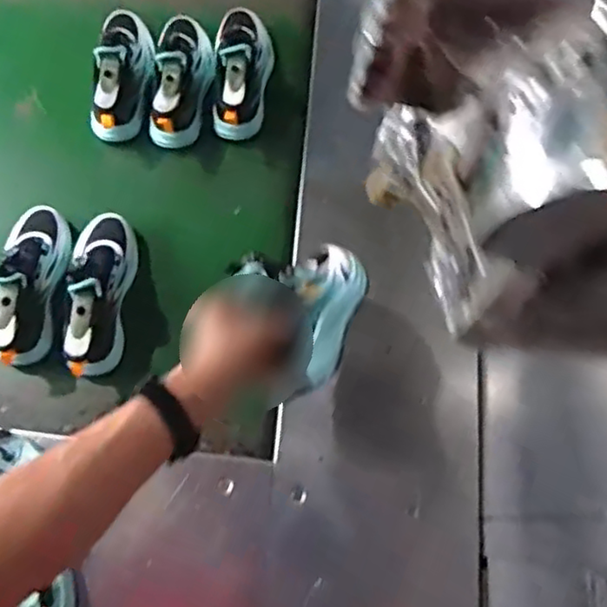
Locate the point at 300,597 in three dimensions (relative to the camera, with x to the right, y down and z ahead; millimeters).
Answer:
(-11, 330, 762)

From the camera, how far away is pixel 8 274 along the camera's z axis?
29.31 inches

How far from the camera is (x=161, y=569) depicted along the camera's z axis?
2.465 feet

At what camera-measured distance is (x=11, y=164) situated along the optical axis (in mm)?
955

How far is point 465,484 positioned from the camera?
0.808m

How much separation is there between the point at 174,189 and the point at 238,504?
0.454 meters

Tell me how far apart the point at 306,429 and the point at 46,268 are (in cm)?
38.6

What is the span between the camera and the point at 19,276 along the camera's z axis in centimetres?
75.6

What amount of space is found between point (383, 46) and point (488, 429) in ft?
2.082

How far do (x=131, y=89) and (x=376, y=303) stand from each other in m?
0.459

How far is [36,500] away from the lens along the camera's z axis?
41.2 cm

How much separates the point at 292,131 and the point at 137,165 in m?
0.236

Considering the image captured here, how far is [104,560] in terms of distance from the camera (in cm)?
74.0

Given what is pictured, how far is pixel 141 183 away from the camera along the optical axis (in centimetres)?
95.5

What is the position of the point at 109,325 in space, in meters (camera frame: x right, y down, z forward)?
(-0.250, 0.026, 0.807)

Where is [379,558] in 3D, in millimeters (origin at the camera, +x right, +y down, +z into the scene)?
(78, 287, 779)

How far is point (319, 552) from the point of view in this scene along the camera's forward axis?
0.779 m
